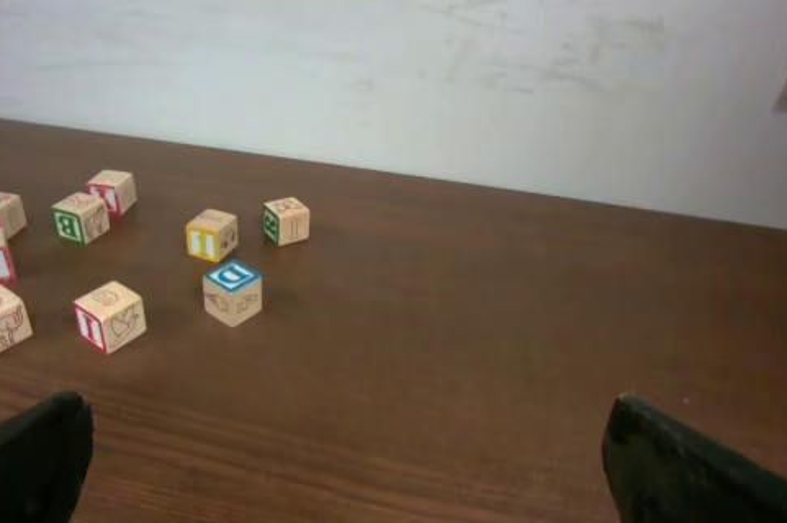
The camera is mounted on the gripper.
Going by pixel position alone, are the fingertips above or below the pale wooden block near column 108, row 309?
below

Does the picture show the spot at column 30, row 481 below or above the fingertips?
below

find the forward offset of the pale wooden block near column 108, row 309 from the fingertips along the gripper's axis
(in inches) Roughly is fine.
~8in

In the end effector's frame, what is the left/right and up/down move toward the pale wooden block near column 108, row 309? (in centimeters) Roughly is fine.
15cm left, 11cm down

